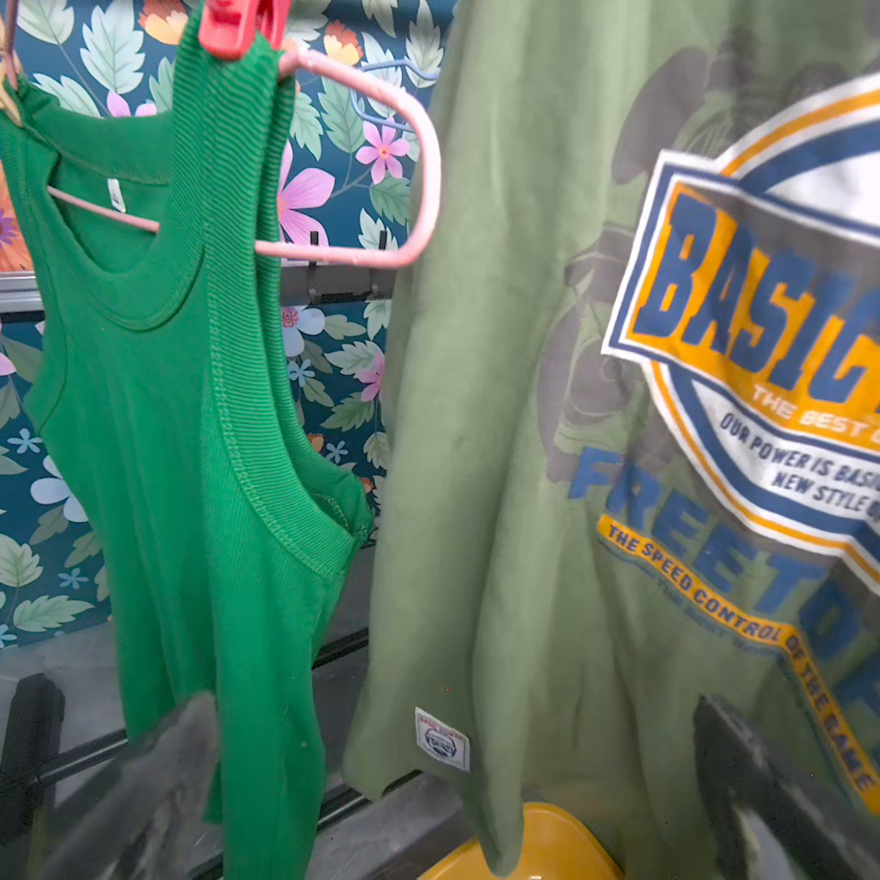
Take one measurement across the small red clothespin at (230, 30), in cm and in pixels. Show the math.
Actual size ≈ 2.4 cm
Endpoints: (199, 30), (284, 30)
Apparent size = 284 - 199 = 85 px
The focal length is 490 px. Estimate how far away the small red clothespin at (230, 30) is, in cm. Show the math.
Distance from the camera = focal length · actual size / apparent size = 490 · 2.4 / 85 = 13.8 cm
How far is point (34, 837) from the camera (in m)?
0.411
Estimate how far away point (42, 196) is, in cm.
25.1
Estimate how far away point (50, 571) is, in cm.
57.4
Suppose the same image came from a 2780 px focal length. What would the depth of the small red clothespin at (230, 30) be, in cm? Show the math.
Distance from the camera = focal length · actual size / apparent size = 2780 · 2.4 / 85 = 78.5 cm
